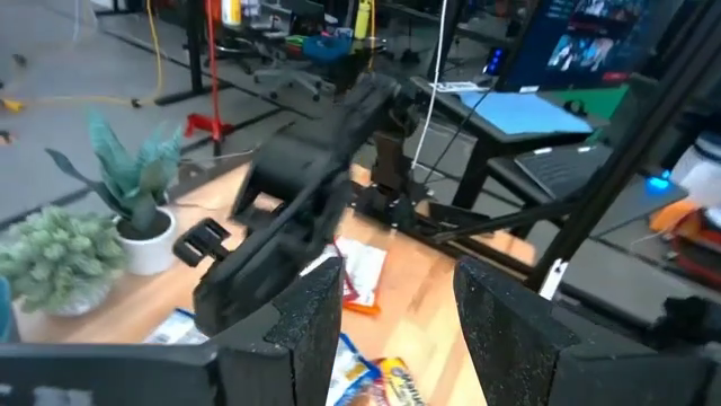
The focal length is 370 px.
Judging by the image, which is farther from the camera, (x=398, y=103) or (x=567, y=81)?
(x=567, y=81)

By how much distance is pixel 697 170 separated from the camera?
2.54 metres

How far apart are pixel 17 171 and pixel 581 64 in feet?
9.09

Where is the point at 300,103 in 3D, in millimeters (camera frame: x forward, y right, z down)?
(3411, -595, -971)

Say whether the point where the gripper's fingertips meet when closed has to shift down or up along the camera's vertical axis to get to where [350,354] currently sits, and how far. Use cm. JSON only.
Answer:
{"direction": "down", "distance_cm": 19.6}

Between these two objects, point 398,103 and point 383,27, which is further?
point 383,27

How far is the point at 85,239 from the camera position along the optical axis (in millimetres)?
478

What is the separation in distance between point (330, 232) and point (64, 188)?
7.763 feet

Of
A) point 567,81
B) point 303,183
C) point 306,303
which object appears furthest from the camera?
point 567,81

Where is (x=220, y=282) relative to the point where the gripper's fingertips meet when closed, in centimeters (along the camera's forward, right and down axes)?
(14.9, -11.2, 3.5)

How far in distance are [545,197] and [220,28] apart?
2222 millimetres

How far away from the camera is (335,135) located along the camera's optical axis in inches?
13.31

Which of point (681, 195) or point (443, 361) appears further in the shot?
point (681, 195)

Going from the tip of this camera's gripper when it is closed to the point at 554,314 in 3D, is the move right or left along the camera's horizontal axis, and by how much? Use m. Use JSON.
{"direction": "right", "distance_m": 0.026}

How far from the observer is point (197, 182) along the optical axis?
81.8 centimetres

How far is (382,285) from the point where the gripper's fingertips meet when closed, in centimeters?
60.1

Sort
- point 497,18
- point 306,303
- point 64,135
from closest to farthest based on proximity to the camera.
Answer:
point 306,303 < point 64,135 < point 497,18

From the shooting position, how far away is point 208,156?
245.6 cm

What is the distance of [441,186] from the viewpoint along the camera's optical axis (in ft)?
8.56

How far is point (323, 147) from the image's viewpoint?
31.3 centimetres

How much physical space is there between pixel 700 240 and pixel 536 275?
104.53 inches

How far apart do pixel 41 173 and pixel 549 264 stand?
261.9 cm

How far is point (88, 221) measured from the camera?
1.671 ft

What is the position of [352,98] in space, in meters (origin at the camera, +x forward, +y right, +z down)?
(0.403, -0.013, -0.120)

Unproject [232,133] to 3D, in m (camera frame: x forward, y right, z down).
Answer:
(2.748, -0.991, -0.554)

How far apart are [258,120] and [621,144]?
2.81m

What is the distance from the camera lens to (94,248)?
1.640 ft
